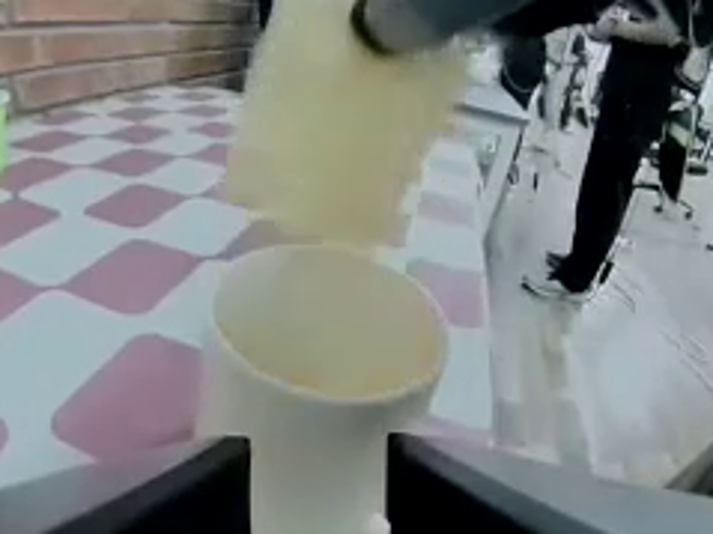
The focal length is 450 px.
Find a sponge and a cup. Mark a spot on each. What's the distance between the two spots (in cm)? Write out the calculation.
Sponge: at (332, 132), depth: about 15.1 cm
Cup: at (326, 359), depth: about 19.6 cm
Offset across the image: about 9.1 cm
Depth offset = 19.6 - 15.1 = 4.5 cm
Distance = sqrt(offset across the image^2 + depth offset^2) = sqrt(9.1^2 + 4.5^2) = 10.2 cm
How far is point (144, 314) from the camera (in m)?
0.269
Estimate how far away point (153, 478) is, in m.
0.084
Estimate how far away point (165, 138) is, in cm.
58.0
